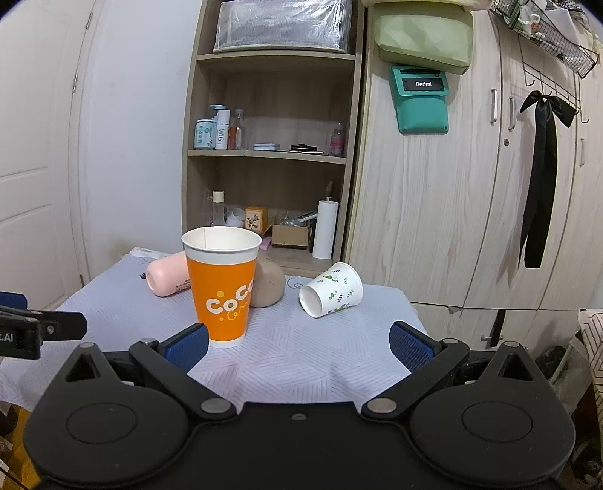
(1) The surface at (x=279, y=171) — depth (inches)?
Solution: Along the camera's viewing axis, the surface at (x=279, y=171) is 38.3 inches out.
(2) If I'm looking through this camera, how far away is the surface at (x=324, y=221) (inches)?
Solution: From the viewpoint of this photo, the surface at (x=324, y=221) is 31.7 inches away.
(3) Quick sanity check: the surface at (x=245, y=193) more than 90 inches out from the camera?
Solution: No
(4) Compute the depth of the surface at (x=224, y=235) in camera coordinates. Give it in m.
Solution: The depth of the surface at (x=224, y=235) is 0.323 metres.
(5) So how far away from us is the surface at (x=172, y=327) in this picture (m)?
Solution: Relative to the camera, the surface at (x=172, y=327) sits at a depth of 0.343 metres.
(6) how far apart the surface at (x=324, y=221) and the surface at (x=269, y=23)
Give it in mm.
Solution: The vector from the surface at (x=324, y=221) to the surface at (x=269, y=23) has a length of 597 millimetres.
